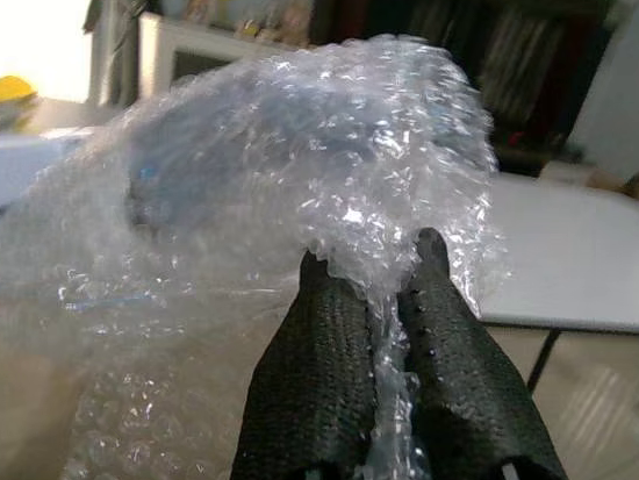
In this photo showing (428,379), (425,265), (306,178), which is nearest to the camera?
(428,379)

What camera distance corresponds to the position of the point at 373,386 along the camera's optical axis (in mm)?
62

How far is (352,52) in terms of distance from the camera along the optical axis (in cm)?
12.5

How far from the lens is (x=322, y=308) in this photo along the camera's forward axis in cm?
6.9

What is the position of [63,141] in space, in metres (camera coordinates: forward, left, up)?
(0.432, 0.235, 0.090)

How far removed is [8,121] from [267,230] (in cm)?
52.0

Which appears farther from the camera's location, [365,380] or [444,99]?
[444,99]

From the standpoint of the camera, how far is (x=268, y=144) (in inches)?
4.36

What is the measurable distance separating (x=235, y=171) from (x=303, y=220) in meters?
0.029

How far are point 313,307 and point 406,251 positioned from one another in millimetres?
24

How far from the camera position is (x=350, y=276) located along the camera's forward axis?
78 mm

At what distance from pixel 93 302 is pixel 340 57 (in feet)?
0.305

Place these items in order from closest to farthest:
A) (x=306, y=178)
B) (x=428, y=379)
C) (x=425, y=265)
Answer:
1. (x=428, y=379)
2. (x=425, y=265)
3. (x=306, y=178)

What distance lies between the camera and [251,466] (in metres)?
0.059

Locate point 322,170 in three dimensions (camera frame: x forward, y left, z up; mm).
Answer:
(103, -1, 15)

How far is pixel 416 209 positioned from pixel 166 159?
0.222ft

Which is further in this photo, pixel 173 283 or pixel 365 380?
pixel 173 283

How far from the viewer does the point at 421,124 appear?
0.111m

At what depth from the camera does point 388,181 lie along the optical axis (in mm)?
100

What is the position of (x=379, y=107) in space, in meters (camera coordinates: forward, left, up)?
(0.107, -0.014, 0.030)

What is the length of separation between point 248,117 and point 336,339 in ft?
0.228

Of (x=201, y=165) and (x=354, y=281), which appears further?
(x=201, y=165)

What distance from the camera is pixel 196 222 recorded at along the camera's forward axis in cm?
11.9
